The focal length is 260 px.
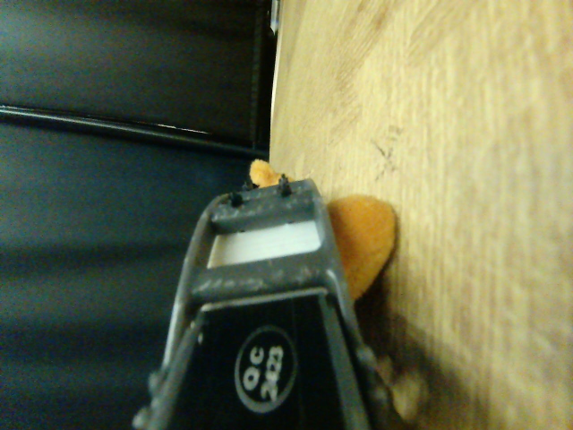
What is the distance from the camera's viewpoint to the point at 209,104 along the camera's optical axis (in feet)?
2.073

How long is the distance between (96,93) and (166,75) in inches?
6.31

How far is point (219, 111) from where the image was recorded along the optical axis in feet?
2.089

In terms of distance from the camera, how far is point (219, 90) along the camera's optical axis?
2.067 feet

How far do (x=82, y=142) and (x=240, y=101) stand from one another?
36.7cm

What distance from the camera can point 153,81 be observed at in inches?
24.20

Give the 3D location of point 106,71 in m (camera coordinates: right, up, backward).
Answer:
(-0.360, 0.297, -0.598)

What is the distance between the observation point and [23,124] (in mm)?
573

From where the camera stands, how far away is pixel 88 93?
0.598 metres

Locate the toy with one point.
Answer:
(365, 235)

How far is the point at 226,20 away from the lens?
606mm

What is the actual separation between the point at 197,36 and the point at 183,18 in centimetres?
4.9

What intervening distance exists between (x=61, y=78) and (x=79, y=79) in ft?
0.131

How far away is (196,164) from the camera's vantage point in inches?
25.72

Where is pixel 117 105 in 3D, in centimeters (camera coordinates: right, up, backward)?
(-33.7, 22.1, -60.7)
